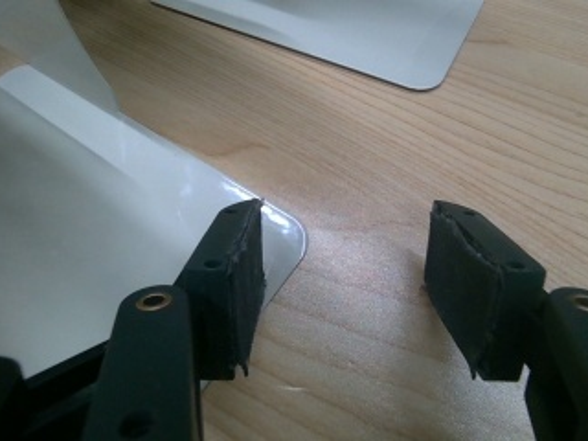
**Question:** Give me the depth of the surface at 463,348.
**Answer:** I'd estimate 75 mm.

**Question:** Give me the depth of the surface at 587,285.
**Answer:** I'd estimate 105 mm.

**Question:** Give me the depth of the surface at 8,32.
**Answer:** I'd estimate 173 mm.

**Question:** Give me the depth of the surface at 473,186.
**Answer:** I'd estimate 122 mm.

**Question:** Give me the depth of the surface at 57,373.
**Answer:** I'd estimate 63 mm.

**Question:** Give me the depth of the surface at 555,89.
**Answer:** I'd estimate 141 mm.

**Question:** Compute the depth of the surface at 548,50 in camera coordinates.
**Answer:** 151 mm, roughly.

